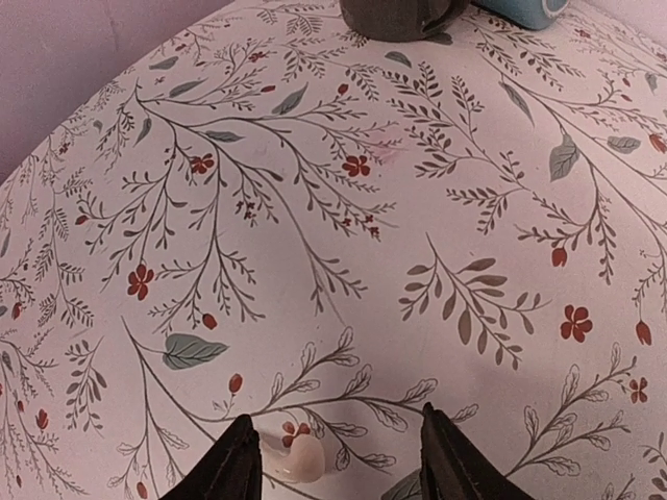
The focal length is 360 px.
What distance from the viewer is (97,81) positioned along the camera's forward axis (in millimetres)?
315

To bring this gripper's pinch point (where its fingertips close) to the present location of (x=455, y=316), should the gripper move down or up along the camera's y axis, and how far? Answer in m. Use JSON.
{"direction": "up", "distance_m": 0.025}

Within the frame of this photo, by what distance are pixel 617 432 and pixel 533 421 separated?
0.043 meters

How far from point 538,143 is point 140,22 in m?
0.409

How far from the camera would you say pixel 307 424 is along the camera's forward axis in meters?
0.126

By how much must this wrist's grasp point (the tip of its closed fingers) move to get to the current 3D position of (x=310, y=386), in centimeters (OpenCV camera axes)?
(-1.1, 0.2, 3.9)

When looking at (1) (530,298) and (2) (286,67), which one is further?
(2) (286,67)

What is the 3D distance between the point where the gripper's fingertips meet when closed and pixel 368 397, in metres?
0.036

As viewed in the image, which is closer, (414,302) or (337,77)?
(414,302)

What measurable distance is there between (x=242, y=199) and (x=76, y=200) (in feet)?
0.445

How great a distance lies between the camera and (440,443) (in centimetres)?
7.5

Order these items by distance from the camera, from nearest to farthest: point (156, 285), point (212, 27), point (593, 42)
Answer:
point (156, 285), point (593, 42), point (212, 27)

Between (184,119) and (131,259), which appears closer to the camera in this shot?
(131,259)

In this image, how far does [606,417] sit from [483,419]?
5.7 centimetres

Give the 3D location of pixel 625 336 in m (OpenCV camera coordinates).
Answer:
(0.129, 0.040, 0.118)

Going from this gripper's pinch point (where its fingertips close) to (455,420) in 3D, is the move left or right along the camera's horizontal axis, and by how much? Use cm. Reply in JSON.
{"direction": "right", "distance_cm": 4.4}

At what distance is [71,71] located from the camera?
0.929ft

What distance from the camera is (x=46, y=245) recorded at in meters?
0.189

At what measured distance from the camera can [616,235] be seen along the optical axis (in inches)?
5.44

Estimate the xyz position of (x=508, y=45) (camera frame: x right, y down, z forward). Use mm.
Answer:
(127, -148, 210)

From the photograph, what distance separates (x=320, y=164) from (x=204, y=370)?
0.115m

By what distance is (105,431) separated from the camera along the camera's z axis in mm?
131

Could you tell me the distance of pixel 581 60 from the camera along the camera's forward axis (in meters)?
0.197

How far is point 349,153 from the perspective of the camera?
0.592 feet

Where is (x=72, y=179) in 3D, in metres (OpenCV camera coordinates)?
(-0.197, -0.051, 0.214)

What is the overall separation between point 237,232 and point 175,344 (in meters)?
0.061

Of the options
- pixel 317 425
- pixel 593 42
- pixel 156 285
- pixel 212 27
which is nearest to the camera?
pixel 317 425
